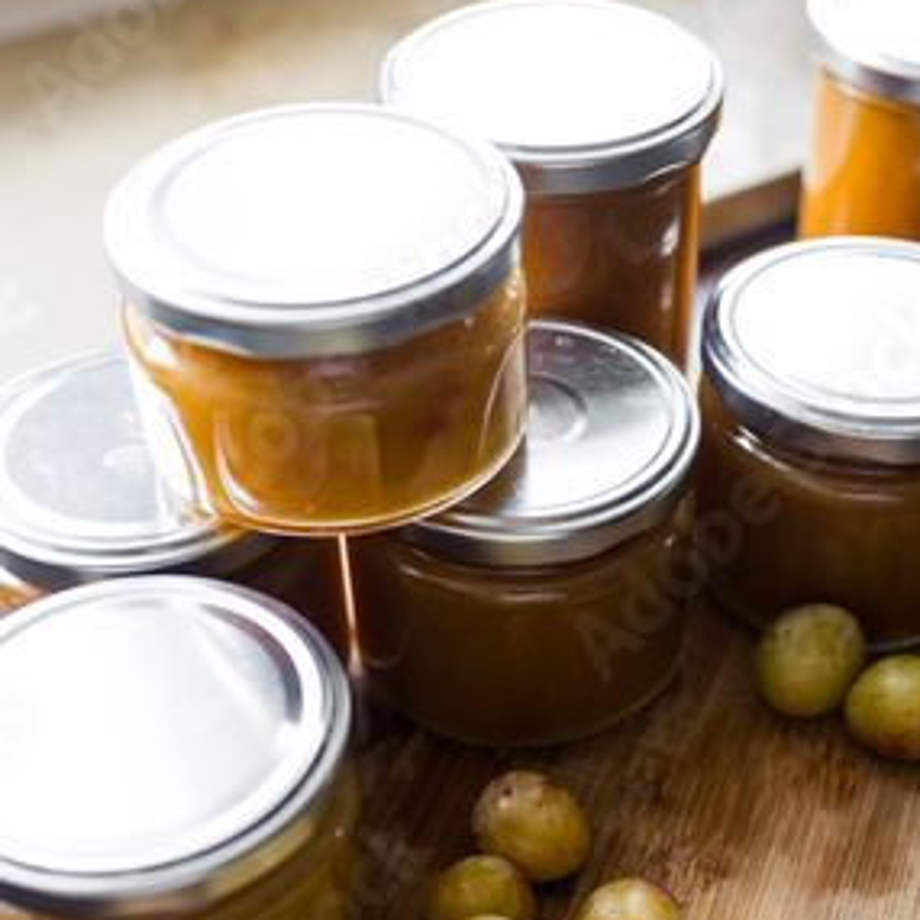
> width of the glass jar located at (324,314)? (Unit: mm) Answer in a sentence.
For the glass jar located at (324,314), the width is 82 millimeters.
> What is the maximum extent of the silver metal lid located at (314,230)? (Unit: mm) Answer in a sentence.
Along its longest axis, the silver metal lid located at (314,230) measures 82 millimeters.
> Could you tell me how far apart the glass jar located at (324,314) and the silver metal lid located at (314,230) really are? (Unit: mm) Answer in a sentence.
The 3D distance between the glass jar located at (324,314) and the silver metal lid located at (314,230) comes to 30 millimeters.
